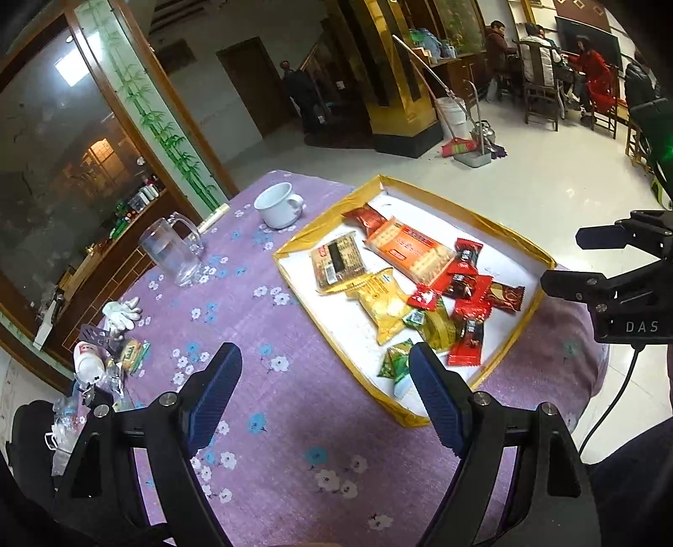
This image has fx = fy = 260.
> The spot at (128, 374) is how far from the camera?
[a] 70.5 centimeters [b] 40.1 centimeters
[b]
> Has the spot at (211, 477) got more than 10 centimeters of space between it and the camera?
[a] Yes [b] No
[a]
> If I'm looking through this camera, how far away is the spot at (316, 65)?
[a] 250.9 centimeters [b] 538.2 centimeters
[a]
